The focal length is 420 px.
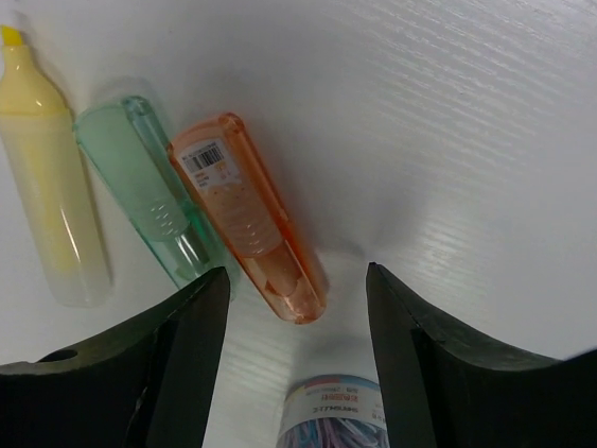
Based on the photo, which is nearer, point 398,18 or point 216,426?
point 398,18

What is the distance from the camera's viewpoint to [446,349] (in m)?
0.073

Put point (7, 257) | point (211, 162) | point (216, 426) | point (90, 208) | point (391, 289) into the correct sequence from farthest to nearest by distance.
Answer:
point (216, 426), point (7, 257), point (90, 208), point (211, 162), point (391, 289)

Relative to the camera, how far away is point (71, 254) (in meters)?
0.162

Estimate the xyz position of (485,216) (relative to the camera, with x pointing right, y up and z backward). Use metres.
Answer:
(0.066, 0.003, -0.146)

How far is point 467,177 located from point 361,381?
0.329 feet

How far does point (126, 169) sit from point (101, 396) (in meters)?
0.099

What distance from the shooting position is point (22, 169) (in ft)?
0.482

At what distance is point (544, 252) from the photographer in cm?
14.9

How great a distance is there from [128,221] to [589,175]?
167 mm

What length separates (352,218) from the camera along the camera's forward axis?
0.153m

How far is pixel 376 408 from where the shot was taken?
0.173 metres

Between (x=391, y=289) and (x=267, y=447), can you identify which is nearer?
(x=391, y=289)

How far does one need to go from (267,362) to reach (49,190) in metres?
0.114

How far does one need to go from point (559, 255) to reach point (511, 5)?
8.8 cm

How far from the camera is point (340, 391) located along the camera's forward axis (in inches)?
7.02

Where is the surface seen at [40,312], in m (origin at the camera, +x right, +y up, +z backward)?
(-0.120, -0.041, -0.198)

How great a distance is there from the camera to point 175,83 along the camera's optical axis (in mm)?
140

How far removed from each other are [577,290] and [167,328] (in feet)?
0.486

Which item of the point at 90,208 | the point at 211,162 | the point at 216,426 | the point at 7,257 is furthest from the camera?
the point at 216,426

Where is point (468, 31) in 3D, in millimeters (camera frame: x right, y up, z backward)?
(50, 57, -121)

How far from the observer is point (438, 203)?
14.6 centimetres

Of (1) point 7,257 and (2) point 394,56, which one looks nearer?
(2) point 394,56
